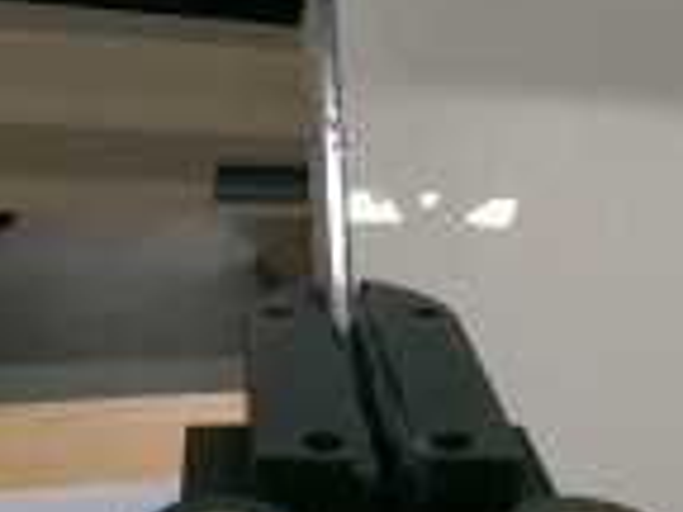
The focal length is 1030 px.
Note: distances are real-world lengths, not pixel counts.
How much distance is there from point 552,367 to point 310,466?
8.7 centimetres

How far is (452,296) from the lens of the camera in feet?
0.51

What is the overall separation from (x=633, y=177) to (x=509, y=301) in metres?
0.04

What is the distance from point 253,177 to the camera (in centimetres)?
151.7

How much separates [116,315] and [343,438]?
1822 mm

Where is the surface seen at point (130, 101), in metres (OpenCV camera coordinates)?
(-0.287, -0.207, 1.382)

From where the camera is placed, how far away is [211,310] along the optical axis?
6.378 feet

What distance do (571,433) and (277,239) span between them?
200.1 centimetres

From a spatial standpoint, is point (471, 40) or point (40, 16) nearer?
point (471, 40)

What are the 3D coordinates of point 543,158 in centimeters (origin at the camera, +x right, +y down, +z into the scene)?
(3.2, -1.6, 17.4)

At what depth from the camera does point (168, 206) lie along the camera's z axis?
4.862 feet

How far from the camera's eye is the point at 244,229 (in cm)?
235.4

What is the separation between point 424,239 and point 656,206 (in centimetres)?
4.4

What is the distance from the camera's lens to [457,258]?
0.16m

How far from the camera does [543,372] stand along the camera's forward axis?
0.510 feet

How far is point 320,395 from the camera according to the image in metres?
0.09

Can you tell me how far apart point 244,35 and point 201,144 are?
0.535ft

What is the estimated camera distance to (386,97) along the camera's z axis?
0.17 metres

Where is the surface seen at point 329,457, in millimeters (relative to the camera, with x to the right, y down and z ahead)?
(-1, 15, 77)
